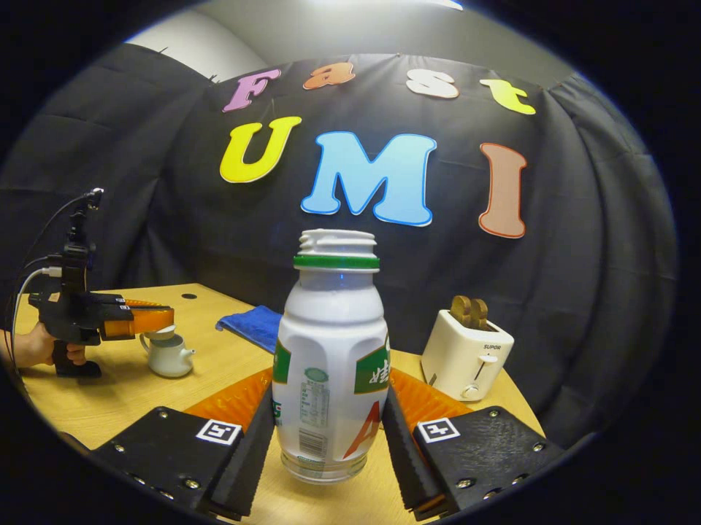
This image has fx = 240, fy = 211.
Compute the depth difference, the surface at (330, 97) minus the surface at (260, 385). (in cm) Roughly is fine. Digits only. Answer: 50
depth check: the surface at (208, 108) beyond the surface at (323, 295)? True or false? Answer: true
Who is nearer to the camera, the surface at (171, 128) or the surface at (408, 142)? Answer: surface at (408, 142)
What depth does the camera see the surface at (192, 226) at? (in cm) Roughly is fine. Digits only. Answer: 72
